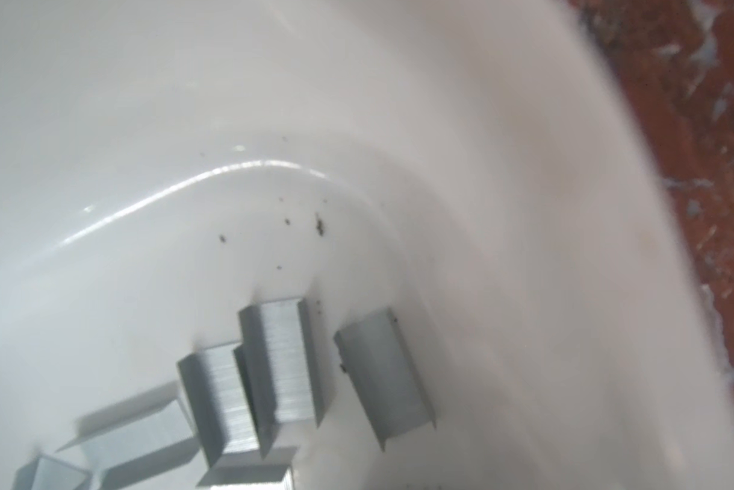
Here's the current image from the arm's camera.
### Width across the strip at <371, 346>, please. Roughly is fine. Tell me briefly.
The strip at <371, 346> has a width of 13 millimetres.

### Along whichever side is longest, how long is the strip at <371, 346>? Roughly is fine. Tell me briefly.
Lengthwise, the strip at <371, 346> comes in at around 25 millimetres.

